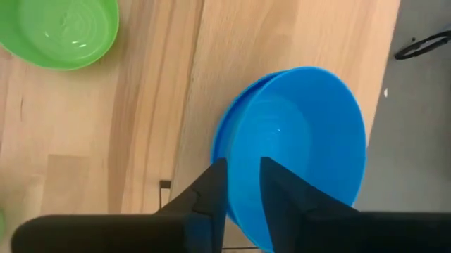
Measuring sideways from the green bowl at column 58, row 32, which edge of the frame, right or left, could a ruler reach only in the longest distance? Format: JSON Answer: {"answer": "right"}
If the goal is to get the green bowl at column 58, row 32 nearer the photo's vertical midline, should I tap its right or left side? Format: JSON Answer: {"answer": "left"}
